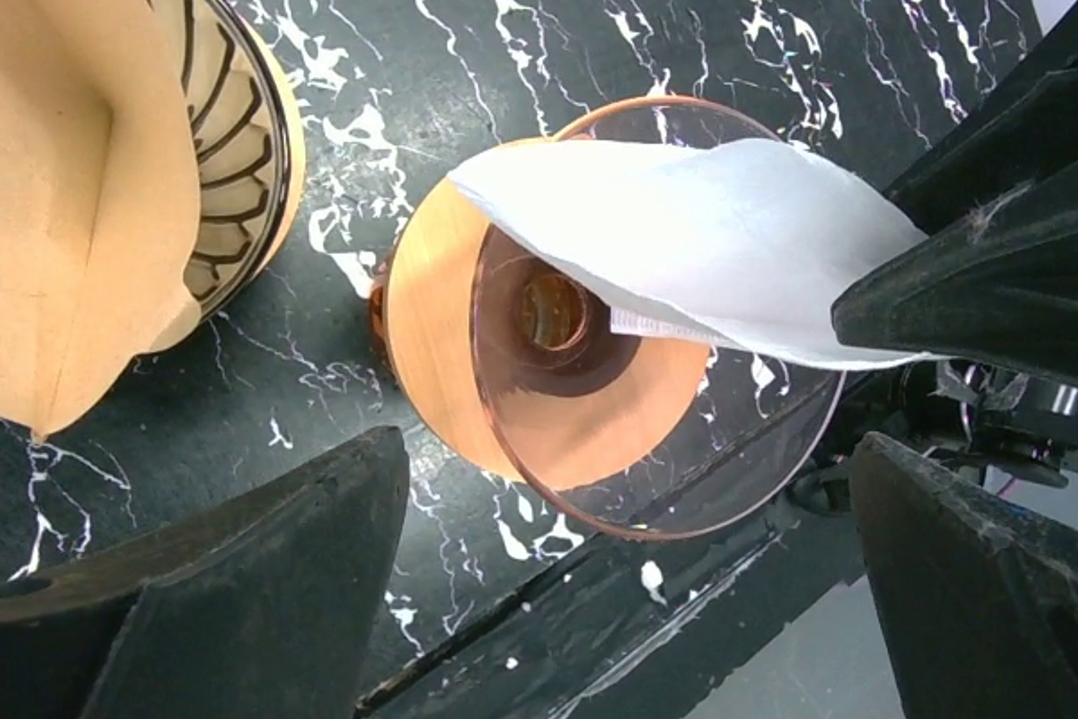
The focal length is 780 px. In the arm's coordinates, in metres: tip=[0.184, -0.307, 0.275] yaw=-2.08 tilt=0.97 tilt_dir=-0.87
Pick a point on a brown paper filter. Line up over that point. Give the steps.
Brown paper filter: pixel (40, 137)
Where the gripper would land: (464, 411)
Error right in the image ≈ -0.114 m
Error up in the image ≈ 0.075 m
Image right, in the arm's axes = (cos(yaw), sin(yaw)) = (cos(-2.08), sin(-2.08)) = (-0.487, -0.873)
Image up, in the arm's axes = (-sin(yaw), cos(yaw)) = (0.873, -0.487)
Move = error right × image right + error up × image up = -0.114 × (-0.487, -0.873) + 0.075 × (0.873, -0.487) = (0.121, 0.063) m
Target = tip + move = (0.184, -0.307) + (0.121, 0.063) = (0.305, -0.244) m
Distance to move = √(0.121² + 0.063²) = 0.136 m
Lined up before moving (within 0.02 m)? 0.136 ≥ 0.02, so no
